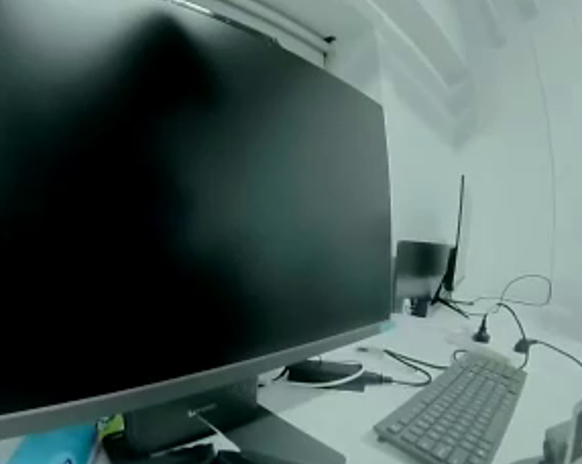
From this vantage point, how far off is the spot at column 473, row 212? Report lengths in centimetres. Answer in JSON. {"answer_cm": 179.4}
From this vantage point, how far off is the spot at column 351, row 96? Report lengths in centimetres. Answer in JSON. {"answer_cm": 39.2}
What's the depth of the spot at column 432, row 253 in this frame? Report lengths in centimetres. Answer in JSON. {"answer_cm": 119.3}
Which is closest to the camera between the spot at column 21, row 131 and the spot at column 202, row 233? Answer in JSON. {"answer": "spot at column 21, row 131"}
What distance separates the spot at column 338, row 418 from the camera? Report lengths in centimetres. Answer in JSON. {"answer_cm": 36.8}
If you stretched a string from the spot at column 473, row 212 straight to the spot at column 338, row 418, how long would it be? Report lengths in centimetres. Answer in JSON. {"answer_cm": 177.9}
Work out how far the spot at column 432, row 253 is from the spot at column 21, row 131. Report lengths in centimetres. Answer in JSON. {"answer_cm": 127.1}
